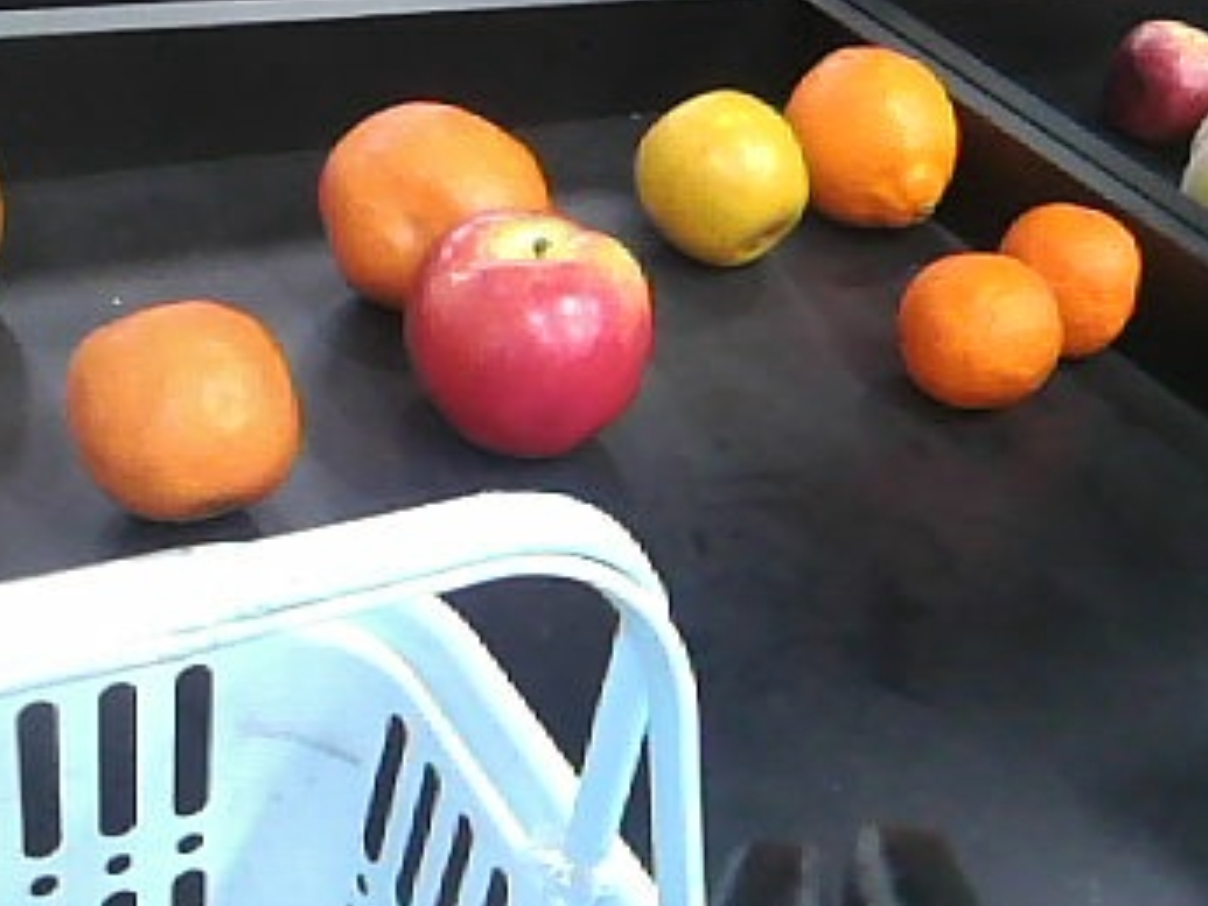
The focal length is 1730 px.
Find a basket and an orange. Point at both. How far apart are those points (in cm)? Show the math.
Basket: pixel (197, 900), depth ≈ 43.3 cm
Orange: pixel (183, 386), depth ≈ 57.5 cm
Offset across the image ≈ 15.1 cm
Depth offset = 57.5 - 43.3 = 14.2 cm
Straight-line distance = √(offset across the image² + depth offset²) = √(15.1² + 14.2²) = 20.7 cm
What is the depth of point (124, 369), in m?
0.575
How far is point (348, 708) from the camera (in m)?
0.404
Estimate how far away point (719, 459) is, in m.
0.729
